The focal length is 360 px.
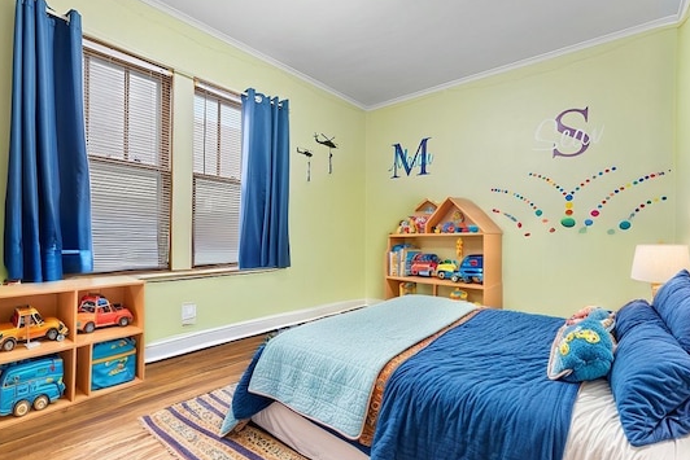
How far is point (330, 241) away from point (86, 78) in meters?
2.67

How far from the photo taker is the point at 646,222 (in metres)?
2.97

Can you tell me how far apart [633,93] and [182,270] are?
13.0ft

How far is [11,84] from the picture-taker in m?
2.06

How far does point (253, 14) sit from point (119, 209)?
5.93ft

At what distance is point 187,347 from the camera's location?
9.40 feet

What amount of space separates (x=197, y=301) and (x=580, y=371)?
2675 mm

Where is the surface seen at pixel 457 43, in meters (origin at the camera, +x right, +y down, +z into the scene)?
(0.98, -1.63, 3.21)

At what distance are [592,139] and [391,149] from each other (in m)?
2.06

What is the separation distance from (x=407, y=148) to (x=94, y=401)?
379cm

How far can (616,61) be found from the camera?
10.2 ft

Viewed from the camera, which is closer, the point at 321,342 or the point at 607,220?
the point at 321,342

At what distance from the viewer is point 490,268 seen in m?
3.48

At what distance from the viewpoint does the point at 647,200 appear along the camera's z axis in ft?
9.73

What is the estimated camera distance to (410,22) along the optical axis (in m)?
2.91

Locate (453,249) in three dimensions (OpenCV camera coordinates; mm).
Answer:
(1172, 219, 3911)

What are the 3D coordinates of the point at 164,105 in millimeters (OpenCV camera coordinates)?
(-1435, -980, 2813)

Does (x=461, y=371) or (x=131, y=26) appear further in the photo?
(x=131, y=26)

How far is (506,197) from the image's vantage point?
143 inches

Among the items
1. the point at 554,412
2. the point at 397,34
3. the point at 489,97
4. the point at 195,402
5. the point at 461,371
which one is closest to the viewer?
the point at 554,412

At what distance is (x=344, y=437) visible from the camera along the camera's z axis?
143 centimetres

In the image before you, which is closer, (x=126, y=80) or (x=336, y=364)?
(x=336, y=364)

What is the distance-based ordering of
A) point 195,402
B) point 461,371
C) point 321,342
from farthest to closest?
1. point 195,402
2. point 321,342
3. point 461,371
